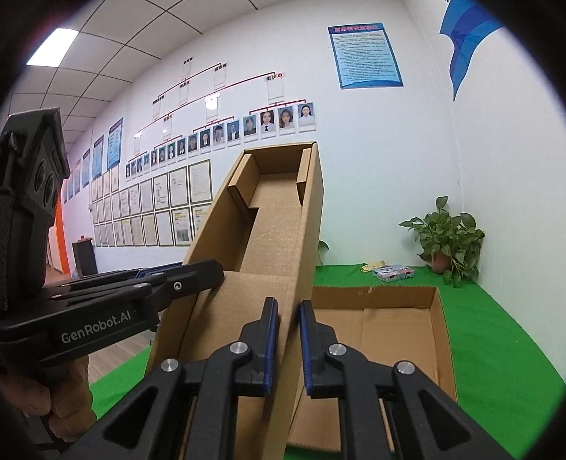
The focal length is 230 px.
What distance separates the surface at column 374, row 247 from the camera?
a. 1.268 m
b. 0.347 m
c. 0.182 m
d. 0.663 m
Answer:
a
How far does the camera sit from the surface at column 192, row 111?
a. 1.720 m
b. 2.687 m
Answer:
a
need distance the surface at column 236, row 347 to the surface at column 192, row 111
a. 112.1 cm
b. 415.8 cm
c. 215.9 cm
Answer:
c
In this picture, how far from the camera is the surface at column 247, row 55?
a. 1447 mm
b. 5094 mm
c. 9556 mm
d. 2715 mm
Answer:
a
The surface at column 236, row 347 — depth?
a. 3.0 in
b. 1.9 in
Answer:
a
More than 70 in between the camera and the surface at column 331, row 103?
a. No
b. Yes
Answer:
a
